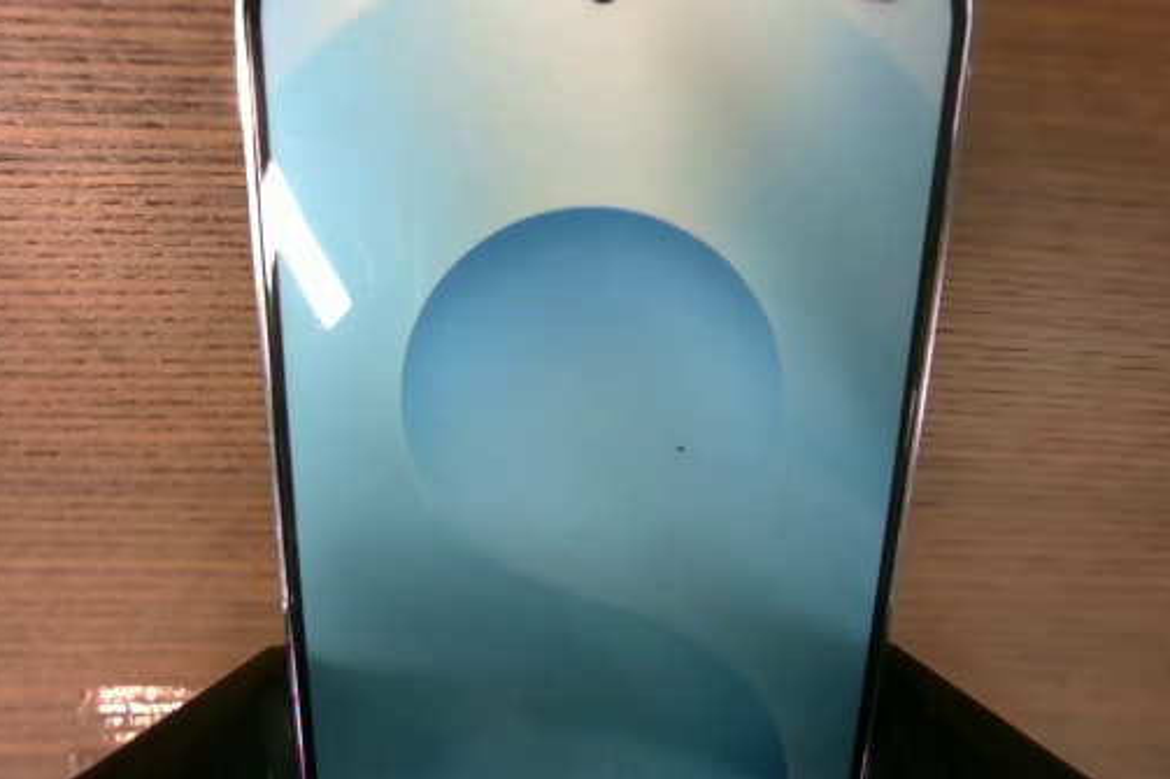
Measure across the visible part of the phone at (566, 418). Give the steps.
Real span ≈ 7.3 cm
Edge pixels: (270, 418), (917, 418)
Apparent span = 917 − 270 = 647 px
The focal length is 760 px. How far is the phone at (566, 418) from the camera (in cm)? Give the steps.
Depth = focal length × real span / apparent span = 760 × 7.3 / 647 = 8.6 cm
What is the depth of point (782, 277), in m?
0.081
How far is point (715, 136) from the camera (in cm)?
7.7
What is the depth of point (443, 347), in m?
0.082
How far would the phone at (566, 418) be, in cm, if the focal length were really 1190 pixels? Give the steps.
Depth = focal length × real span / apparent span = 1190 × 7.3 / 647 = 13.4 cm
